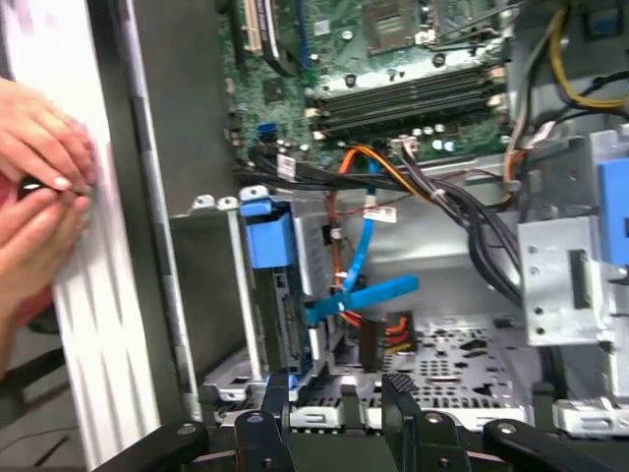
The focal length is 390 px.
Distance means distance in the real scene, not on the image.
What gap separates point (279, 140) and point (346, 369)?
0.208 metres

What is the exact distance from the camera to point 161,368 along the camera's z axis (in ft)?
0.790

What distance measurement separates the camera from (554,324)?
187 millimetres

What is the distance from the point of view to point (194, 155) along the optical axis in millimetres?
303

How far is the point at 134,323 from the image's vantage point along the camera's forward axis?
46.2 centimetres

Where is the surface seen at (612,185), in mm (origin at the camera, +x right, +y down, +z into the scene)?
(131, -24, 168)

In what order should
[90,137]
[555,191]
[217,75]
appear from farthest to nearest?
[90,137] → [217,75] → [555,191]

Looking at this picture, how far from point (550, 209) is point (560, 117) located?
0.378 ft

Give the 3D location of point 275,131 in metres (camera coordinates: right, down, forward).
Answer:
(-0.034, -0.102, 0.363)

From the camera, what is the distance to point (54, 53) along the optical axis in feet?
1.492

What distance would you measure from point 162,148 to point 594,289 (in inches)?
10.30

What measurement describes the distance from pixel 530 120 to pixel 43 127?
18.75 inches

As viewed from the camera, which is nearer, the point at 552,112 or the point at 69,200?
the point at 552,112

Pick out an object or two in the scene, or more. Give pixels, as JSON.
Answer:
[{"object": "blue cable", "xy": [370, 295]}]

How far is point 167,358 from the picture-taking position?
23.9cm

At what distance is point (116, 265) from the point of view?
0.461m

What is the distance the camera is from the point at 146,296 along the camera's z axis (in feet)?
0.779
